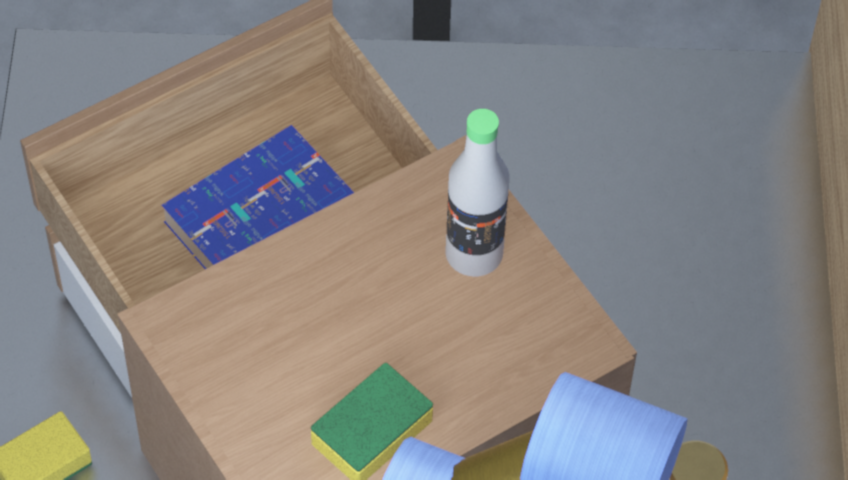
For this image, determine the depth of the bottle at (477, 200).
Approximately 2.34 m
So how far away from us is the sponge at (371, 423) in this picture?
Approximately 2.32 m
Find the real distance, not the image one, between the bottle at (477, 200) and the book at (253, 198).
Approximately 0.38 m
Next, the distance between the sponge at (371, 423) and point (519, 192).
Approximately 0.62 m
Of point (519, 192) and point (414, 347), which is a longer way from the camera?
Point (519, 192)
